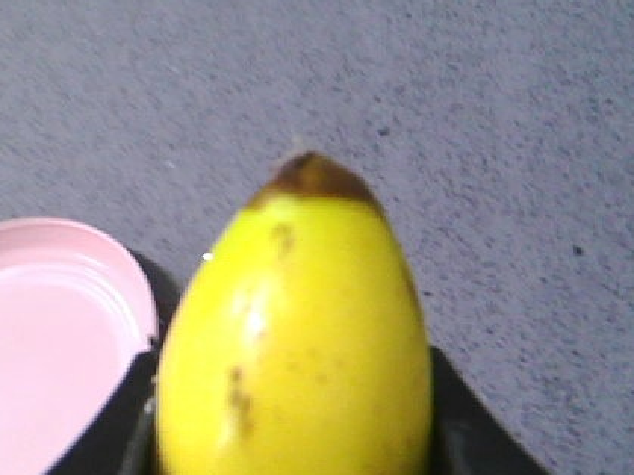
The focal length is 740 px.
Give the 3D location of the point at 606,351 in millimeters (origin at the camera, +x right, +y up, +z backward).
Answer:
(120, -47, -324)

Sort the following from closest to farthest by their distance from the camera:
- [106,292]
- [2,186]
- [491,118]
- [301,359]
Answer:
[301,359] < [106,292] < [491,118] < [2,186]

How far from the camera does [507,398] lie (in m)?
0.319

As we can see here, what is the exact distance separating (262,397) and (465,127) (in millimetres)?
360

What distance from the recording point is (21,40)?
59.0 cm

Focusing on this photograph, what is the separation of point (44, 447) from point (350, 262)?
0.304 m

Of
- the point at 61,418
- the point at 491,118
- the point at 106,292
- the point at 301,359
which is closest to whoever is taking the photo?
the point at 301,359

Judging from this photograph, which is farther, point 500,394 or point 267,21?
point 267,21

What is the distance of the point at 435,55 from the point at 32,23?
1.142ft

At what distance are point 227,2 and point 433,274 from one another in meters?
0.301

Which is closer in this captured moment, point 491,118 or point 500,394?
point 500,394

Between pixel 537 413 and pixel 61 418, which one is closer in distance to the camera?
pixel 537 413

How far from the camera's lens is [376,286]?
87 millimetres

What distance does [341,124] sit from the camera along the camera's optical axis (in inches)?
17.39

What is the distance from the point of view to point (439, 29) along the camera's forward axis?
1.564ft

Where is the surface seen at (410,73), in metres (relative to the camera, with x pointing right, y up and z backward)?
(0.057, 0.101, -0.457)

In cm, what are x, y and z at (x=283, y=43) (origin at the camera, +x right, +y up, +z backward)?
(-2.3, 13.4, -50.6)

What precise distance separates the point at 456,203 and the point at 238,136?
0.145 metres

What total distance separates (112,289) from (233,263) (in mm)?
311

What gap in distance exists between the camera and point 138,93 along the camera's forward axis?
509mm

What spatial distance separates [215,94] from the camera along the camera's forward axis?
488 millimetres

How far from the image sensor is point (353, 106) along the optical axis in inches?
17.71

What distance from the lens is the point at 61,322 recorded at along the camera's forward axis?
1.266ft
